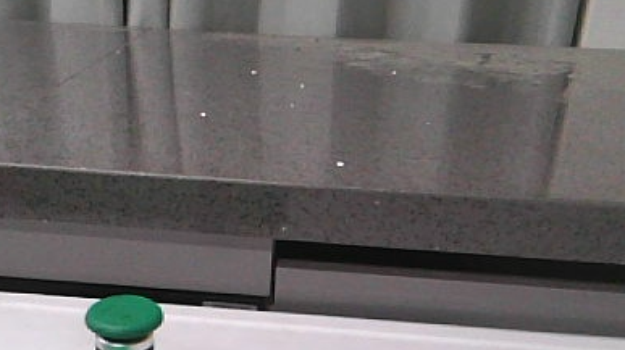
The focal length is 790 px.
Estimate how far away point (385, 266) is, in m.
0.542
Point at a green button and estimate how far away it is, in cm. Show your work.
Pixel: (123, 316)
Edge pixels: (86, 318), (162, 318)
Size in pixels = 162 - 86 = 76 px
Actual size ≈ 3.7 cm
Depth = focal length × actual size / size in pixels = 790 × 3.7 / 76 = 38.5 cm
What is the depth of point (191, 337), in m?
0.523
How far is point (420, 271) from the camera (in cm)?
54.0
